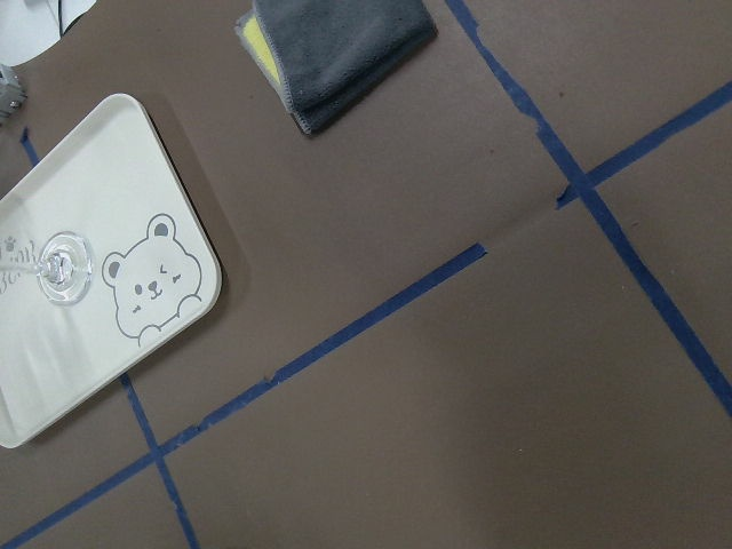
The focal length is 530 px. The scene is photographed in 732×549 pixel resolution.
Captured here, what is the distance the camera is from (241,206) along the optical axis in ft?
1.41

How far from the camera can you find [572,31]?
0.34 meters

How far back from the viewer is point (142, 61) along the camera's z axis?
479 millimetres

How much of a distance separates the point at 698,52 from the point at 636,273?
5.36 inches

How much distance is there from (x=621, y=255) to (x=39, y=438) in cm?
53.2

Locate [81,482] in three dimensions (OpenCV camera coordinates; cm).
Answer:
(-26.1, 19.1, 48.1)

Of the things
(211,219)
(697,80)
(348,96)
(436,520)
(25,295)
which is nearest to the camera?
(697,80)

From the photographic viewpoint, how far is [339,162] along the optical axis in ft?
1.31

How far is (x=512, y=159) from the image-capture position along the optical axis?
34.9 centimetres

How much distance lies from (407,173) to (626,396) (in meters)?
0.20

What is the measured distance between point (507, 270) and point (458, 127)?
4.11 inches

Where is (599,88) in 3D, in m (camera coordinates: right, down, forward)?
(0.146, -0.116, 0.332)

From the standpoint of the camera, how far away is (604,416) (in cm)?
32.1

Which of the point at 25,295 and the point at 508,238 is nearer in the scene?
the point at 508,238

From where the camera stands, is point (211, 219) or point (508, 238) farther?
point (211, 219)

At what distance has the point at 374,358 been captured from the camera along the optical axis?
14.94 inches

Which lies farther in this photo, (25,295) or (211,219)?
(25,295)

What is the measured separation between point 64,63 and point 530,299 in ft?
1.61

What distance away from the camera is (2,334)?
52.9cm

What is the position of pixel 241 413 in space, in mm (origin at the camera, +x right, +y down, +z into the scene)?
(-100, 112, 419)

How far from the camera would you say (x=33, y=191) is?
1.704 feet

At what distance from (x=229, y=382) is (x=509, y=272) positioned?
236mm

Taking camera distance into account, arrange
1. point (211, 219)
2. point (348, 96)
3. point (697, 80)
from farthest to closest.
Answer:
point (211, 219), point (348, 96), point (697, 80)
